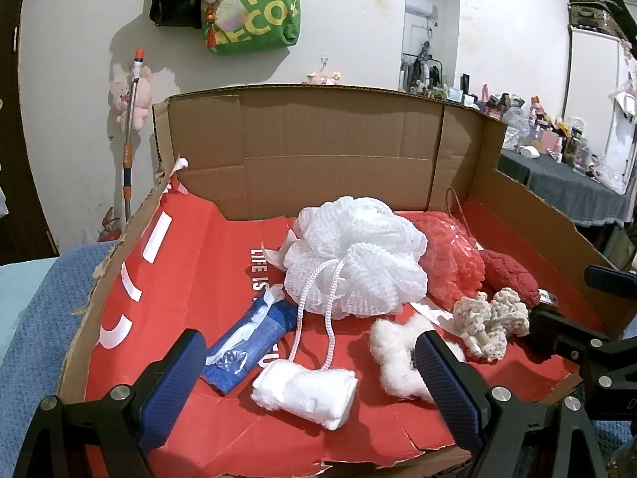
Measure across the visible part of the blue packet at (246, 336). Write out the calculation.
Real size ≈ 2.5 cm
Endpoints: (234, 325), (265, 355)
Size in the image = √((265 - 234)² + (355 - 325)²) = 43 px
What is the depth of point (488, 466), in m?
0.04
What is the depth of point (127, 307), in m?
0.14
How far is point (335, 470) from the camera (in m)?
0.10
